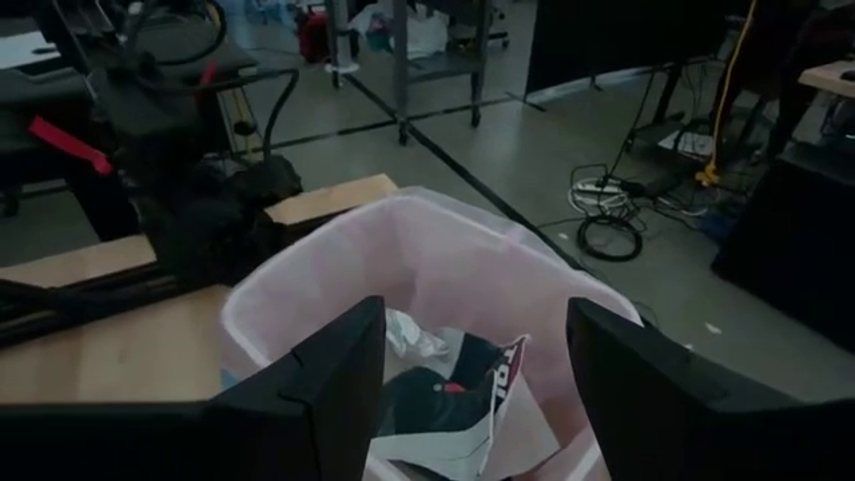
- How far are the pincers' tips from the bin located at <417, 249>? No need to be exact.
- ~23 centimetres
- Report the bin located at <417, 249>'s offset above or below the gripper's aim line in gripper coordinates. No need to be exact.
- down 7 centimetres
